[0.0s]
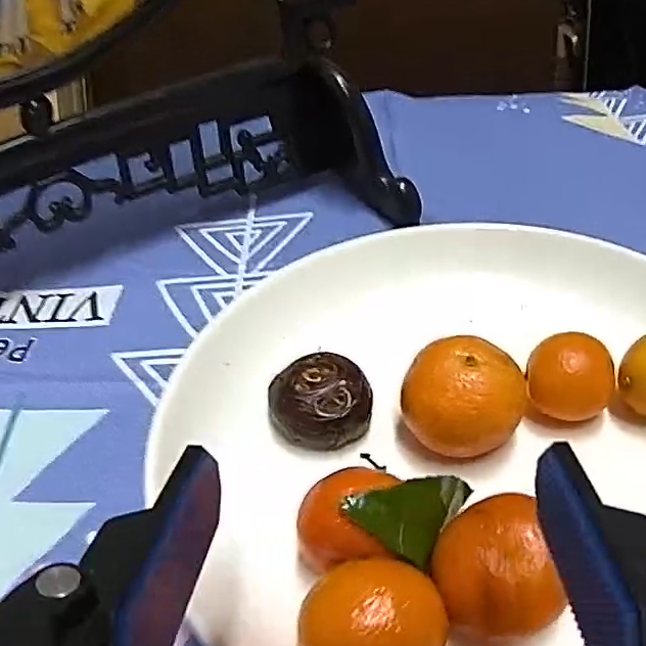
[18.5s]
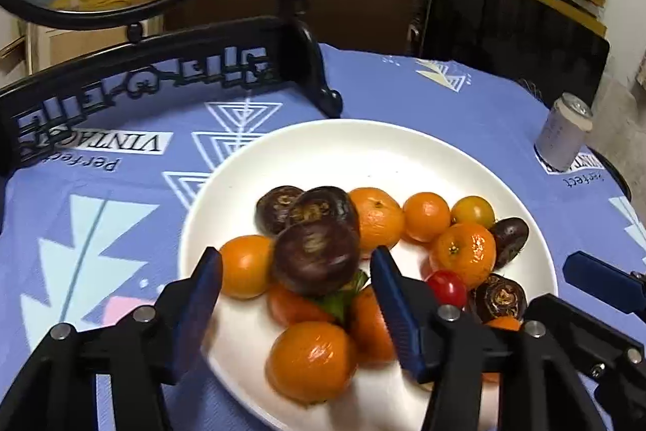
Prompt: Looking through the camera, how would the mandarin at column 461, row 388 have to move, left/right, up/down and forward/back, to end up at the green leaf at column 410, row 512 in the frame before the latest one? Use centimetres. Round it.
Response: Left by 2cm, down by 3cm, back by 4cm

